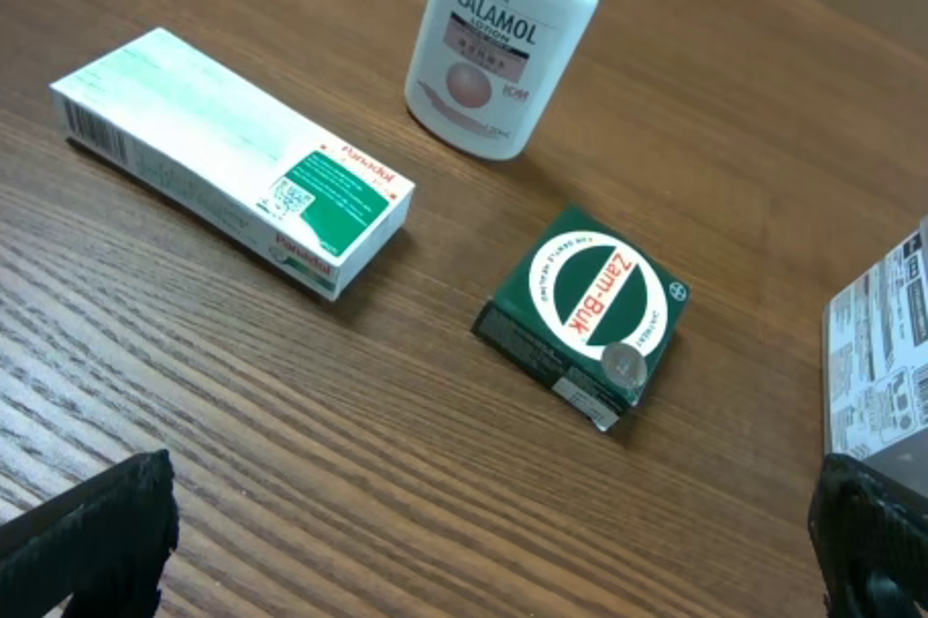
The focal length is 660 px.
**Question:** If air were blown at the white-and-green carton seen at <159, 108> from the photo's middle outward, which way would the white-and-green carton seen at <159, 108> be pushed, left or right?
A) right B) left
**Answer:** B

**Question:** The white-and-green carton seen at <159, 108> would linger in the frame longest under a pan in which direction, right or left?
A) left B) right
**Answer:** A

